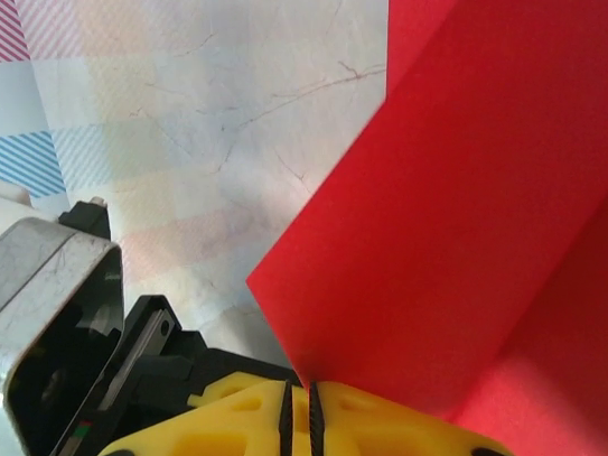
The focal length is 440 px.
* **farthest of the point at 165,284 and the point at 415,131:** The point at 165,284
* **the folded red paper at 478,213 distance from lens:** 7.1cm
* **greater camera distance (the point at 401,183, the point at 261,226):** The point at 261,226
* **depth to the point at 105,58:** 26.7cm
